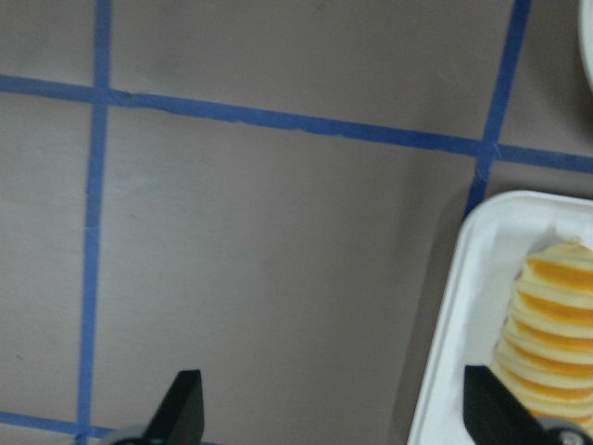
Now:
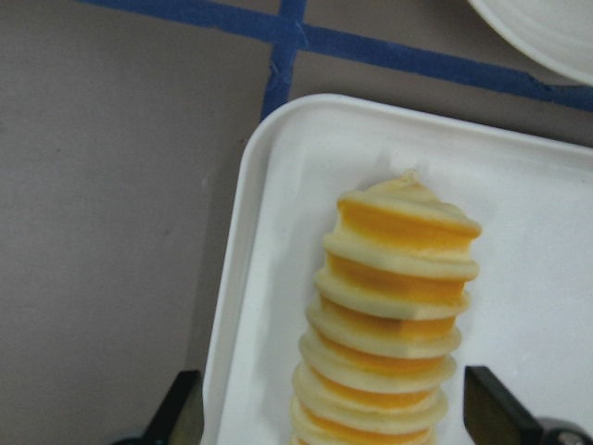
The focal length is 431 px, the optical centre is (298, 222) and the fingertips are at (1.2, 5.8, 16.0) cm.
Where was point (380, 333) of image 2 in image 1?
[568, 348]
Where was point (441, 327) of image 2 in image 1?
out of view
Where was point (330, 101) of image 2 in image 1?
[519, 195]
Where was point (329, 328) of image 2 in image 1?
[527, 346]
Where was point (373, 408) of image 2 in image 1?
[559, 399]
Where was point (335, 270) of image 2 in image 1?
[530, 306]
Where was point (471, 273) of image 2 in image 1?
out of view
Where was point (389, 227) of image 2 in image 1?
[573, 279]
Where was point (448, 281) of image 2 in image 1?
out of view
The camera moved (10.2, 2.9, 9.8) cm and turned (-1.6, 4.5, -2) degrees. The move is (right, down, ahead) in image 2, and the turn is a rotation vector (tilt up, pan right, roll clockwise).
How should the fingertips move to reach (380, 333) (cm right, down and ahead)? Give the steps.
Match in image 1: (568, 348)
Lens distortion: small
Corrected for the turn = (568, 348) rotated by (1.6, -4.5, 2) degrees = (517, 338)
Disparity in x = 517 - 380 = 137 px
Pixels from centre = 517 - 298 = 219 px
Depth = (focal length * move right - pixels from centre * move ahead) / disparity = (431 * 10.2 - 219 * 9.8) / 137 = (4396.2 - 2146.2) / 137 = 2250 / 137 = 16.4 cm
Right of the camera = (x - centre x) * depth / focal length = (380 - 298) * 16.4 / 431 = 3.1 cm
Down from the camera = (y - centre y) * depth / focal length = (333 - 222) * 16.4 / 431 = 4.2 cm
Offset = (right, down, depth) - fingertips = (3.1, 4.2, 16.4) - (1.2, 5.8, 16.0) = (1.9, -1.6, 0.4) cm
Between the fingers? maybe
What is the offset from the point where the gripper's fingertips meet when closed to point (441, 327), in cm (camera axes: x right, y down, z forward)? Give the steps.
Match in image 1: out of view, so can't triangulate
Depth by eye ~ 16.9 cm
Right of the camera = (x - centre x) * depth / focal length = (441 - 298) * 16.9 / 431 = 5.6 cm
Down from the camera = (y - centre y) * depth / focal length = (327 - 222) * 16.9 / 431 = 4.1 cm
Offset = (right, down, depth) - fingertips = (5.6, 4.1, 16.9) - (1.2, 5.8, 16.0) = (4.4, -1.7, 0.9) cm
Between the fingers? maybe
